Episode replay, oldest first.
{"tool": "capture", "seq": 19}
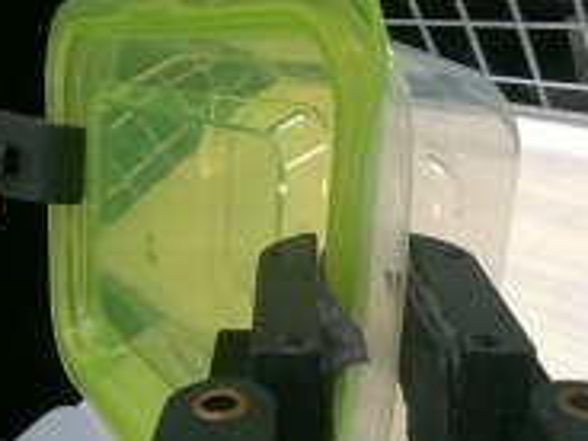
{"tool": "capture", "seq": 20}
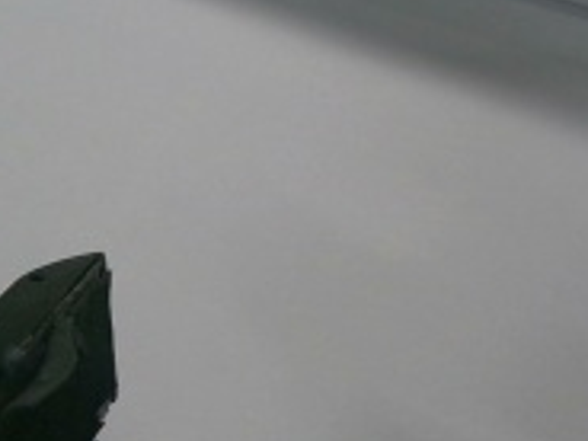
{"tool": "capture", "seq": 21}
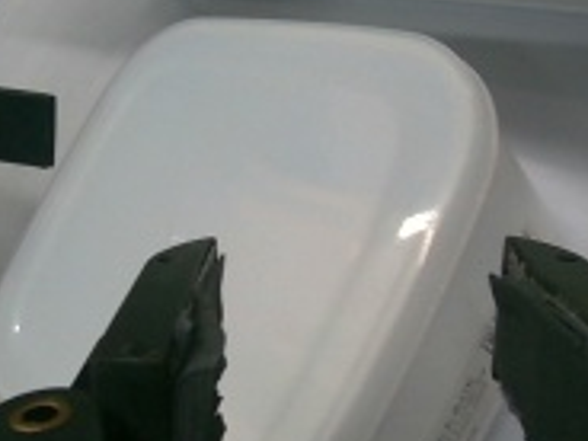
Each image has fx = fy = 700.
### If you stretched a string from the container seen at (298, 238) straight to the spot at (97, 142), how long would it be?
approximately 85 mm

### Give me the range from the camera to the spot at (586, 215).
approximately 172 mm

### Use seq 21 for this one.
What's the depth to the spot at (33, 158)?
approximately 234 mm

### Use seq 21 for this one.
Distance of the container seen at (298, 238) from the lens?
approximately 135 mm

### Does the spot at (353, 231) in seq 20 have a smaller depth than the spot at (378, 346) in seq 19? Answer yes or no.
no

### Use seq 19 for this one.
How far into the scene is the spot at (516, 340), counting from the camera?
approximately 75 mm

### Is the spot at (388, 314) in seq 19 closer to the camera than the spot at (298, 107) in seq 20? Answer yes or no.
yes

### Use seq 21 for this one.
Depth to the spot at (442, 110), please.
approximately 126 mm

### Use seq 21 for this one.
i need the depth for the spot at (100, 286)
approximately 167 mm

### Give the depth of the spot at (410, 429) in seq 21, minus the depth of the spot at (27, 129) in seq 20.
-136 mm

